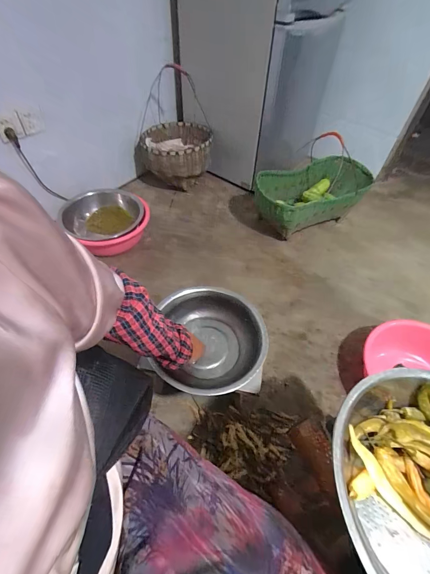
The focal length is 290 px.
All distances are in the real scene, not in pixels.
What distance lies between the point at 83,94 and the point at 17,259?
144.3 cm

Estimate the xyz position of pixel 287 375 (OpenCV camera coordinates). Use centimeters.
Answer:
(23.4, 28.4, 92.6)

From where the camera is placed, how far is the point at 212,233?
1.37m

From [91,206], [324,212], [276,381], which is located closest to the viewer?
[276,381]

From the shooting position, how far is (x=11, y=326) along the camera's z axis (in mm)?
185

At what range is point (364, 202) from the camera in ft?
5.08

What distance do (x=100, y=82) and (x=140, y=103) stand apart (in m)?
0.20

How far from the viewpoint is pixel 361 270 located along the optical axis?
1263 millimetres

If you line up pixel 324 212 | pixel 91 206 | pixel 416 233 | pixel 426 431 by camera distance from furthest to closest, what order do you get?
pixel 416 233, pixel 324 212, pixel 91 206, pixel 426 431

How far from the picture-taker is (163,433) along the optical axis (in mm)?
419

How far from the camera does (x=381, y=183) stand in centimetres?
180.6

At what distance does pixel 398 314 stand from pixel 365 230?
520mm

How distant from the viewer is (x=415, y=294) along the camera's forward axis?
3.875 ft

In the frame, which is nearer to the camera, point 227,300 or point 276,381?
point 227,300

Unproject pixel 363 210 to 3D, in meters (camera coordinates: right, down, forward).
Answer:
(0.787, -0.403, 1.521)

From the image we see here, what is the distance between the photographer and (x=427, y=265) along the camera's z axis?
1318 mm

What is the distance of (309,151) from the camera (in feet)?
5.44

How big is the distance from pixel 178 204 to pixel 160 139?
0.37m

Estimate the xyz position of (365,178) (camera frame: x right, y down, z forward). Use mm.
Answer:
(723, -523, 1386)

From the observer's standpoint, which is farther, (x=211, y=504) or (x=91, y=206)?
(x=91, y=206)

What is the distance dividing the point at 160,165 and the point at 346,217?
3.141 feet

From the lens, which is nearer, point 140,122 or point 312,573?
point 312,573

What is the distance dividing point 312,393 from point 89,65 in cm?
149.7
